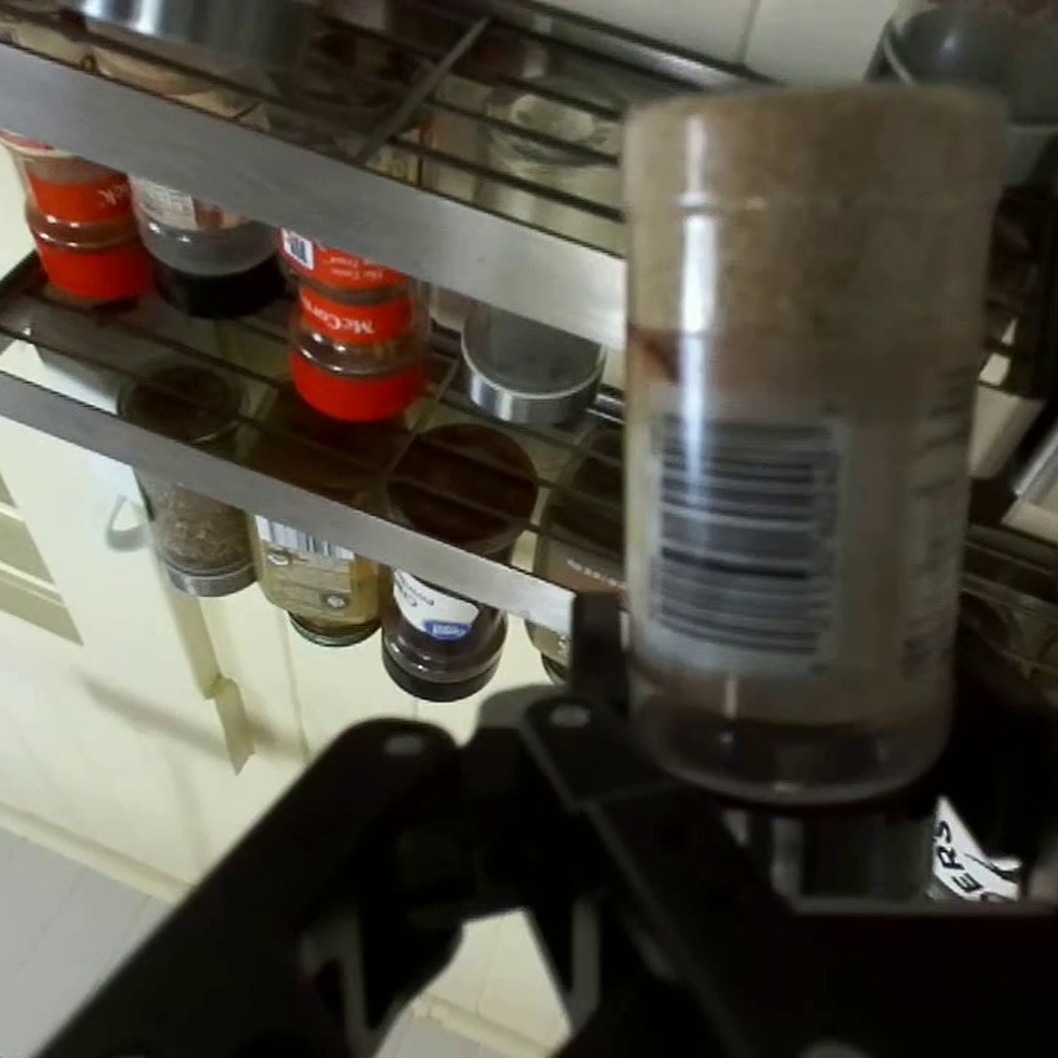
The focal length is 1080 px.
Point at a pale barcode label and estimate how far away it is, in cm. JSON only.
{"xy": [741, 567], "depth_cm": 12.4}
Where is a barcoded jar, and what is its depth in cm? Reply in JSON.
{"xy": [813, 193], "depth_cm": 10.8}
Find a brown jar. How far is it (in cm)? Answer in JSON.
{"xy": [324, 453], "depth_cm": 35.5}
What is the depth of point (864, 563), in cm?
12.2
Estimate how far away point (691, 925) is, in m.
0.084
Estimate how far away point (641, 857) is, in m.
0.092
